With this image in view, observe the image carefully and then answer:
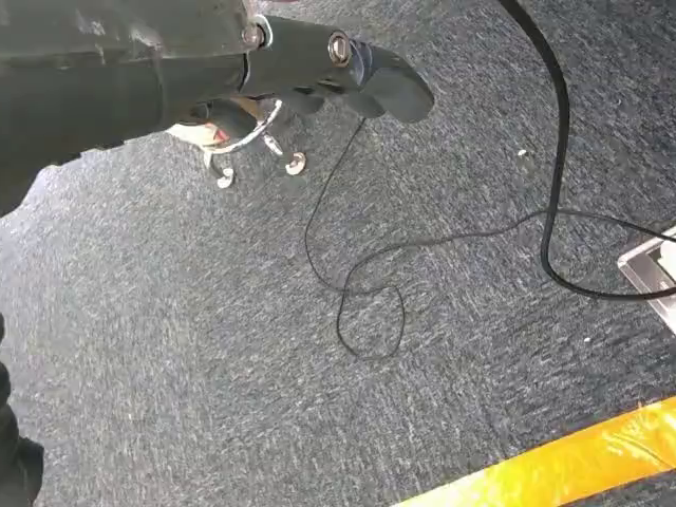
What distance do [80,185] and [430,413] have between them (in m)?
1.314

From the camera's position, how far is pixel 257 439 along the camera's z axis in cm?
74.5

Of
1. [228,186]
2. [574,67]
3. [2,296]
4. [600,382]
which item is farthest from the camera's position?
[2,296]

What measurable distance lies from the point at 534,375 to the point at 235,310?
536 millimetres

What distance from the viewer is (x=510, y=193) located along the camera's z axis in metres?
0.650

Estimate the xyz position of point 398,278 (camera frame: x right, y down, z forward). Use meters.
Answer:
(0.092, 0.038, 0.699)

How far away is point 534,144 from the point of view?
656 millimetres

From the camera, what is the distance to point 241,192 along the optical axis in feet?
3.167

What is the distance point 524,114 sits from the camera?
68.1 cm

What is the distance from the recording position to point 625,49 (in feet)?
2.068

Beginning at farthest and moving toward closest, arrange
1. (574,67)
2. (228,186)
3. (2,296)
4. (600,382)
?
(2,296) → (228,186) → (574,67) → (600,382)

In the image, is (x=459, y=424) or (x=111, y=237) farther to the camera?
(x=111, y=237)

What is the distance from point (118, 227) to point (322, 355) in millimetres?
771

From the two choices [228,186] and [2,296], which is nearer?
[228,186]

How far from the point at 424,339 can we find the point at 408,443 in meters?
0.140

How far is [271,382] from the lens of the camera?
0.764m

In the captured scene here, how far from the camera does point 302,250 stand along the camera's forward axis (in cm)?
81.9

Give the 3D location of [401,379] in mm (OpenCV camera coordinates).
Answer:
(89, 179, 644)

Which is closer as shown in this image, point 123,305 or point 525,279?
point 525,279

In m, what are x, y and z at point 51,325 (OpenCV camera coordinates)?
(-0.804, 0.203, 1.217)

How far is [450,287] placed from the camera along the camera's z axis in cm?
65.0

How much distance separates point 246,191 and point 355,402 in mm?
503

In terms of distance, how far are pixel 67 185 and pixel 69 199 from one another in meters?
0.082
